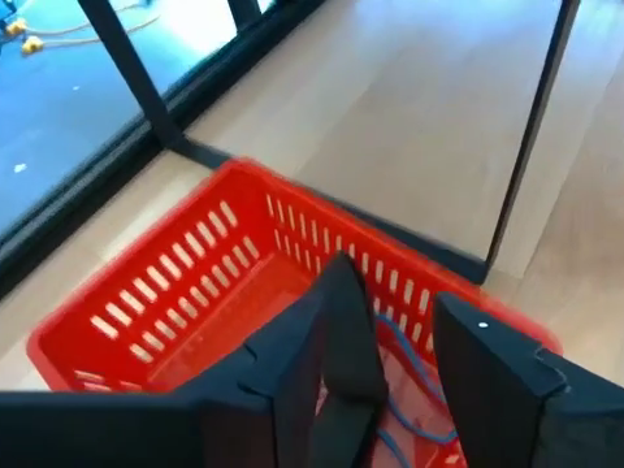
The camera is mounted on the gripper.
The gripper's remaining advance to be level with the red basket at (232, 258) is 10 centimeters.
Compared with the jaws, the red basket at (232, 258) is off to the left.
